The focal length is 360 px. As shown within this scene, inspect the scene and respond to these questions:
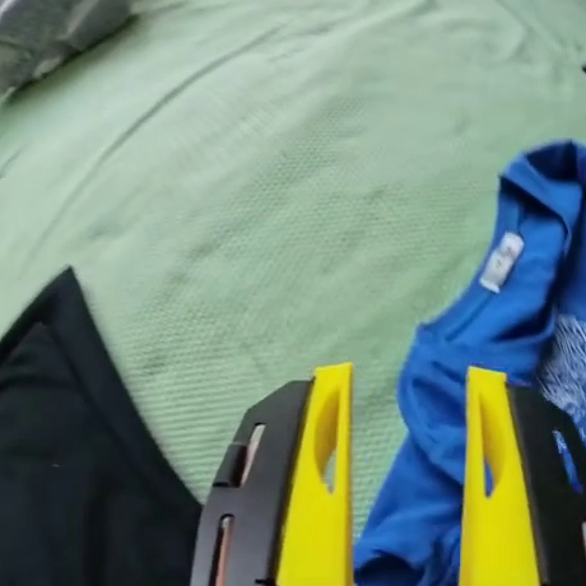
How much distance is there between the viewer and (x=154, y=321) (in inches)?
14.06

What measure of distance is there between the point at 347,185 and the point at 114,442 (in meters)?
0.334

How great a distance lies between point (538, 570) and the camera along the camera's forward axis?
0.043 meters

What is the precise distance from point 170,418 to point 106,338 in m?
0.115

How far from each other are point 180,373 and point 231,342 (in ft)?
0.185

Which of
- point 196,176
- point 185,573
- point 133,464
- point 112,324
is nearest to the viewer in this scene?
point 185,573

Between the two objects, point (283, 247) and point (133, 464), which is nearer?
point (133, 464)

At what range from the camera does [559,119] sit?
0.396 meters

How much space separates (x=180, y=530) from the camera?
0.240 meters

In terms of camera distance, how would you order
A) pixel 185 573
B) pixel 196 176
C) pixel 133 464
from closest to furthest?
pixel 185 573, pixel 133 464, pixel 196 176

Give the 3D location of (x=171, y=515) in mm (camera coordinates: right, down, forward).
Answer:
(-108, 163, 247)

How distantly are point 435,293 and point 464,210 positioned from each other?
0.350 feet

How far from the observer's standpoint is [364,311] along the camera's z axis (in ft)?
1.074

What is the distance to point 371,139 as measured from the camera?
418 millimetres

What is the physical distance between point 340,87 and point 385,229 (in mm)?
249

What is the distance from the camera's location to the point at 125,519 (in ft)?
0.808

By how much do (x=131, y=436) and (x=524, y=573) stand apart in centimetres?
30.8

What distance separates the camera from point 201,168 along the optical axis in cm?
43.7

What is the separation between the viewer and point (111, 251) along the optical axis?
0.408 meters

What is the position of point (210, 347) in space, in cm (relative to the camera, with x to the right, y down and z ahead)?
(-7.7, 4.7, 33.7)

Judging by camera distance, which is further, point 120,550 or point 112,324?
point 112,324

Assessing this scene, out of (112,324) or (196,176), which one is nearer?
(112,324)

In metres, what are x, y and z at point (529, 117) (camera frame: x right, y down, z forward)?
(0.291, -0.264, 0.402)
